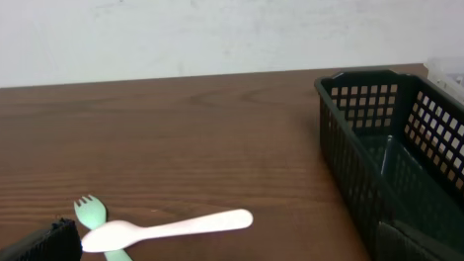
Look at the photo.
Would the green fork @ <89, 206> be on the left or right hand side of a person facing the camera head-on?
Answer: right
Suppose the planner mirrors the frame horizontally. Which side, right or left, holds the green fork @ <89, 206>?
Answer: right
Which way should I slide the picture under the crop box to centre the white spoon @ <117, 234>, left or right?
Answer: right
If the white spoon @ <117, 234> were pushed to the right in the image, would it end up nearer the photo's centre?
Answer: yes
